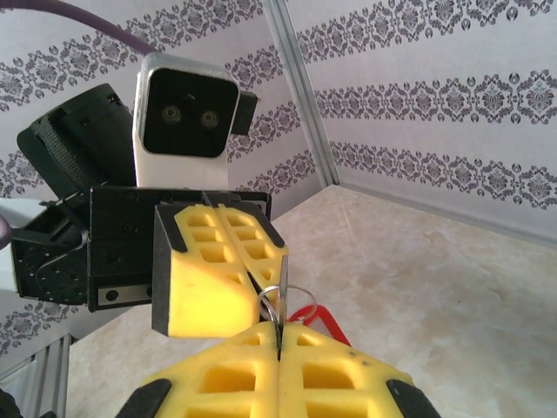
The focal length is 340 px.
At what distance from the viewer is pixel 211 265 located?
0.408 ft

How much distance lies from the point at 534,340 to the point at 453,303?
96mm

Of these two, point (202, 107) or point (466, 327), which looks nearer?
point (202, 107)

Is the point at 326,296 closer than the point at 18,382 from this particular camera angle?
Yes

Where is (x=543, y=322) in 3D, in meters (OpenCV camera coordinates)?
(0.310, 0.129, 0.396)

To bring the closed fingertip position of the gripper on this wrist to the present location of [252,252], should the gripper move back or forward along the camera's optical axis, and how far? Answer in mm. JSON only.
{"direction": "forward", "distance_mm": 51}

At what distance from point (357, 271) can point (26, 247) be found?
473 millimetres

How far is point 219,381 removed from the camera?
2.86 inches

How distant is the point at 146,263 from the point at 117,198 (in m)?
0.037

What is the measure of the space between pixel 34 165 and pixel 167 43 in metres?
0.560

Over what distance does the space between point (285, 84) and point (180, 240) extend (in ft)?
2.542

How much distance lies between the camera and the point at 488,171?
0.550 metres

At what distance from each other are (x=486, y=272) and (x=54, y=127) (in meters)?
0.535

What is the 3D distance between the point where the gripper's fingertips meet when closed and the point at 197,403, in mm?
38

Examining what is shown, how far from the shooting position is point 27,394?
607 millimetres

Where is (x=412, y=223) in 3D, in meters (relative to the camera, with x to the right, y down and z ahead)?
(0.254, 0.020, 0.647)

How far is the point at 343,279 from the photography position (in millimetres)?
581

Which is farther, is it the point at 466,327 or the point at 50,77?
the point at 50,77

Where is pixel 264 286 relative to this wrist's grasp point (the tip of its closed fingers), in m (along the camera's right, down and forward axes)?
(-0.006, -0.009, 0.030)

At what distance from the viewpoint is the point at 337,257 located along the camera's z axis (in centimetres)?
63.9

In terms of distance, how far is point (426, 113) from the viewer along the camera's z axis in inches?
23.42

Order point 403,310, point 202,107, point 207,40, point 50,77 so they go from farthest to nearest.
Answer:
point 207,40, point 50,77, point 403,310, point 202,107

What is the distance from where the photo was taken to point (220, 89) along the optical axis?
0.540 feet

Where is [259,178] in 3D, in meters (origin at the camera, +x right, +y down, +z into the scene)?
(-0.048, -0.085, 0.869)

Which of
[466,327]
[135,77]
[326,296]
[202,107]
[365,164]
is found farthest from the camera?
[365,164]

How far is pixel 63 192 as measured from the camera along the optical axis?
23.1 cm

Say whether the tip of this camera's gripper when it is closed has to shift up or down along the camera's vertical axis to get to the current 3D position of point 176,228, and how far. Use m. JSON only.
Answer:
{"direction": "up", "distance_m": 0.029}
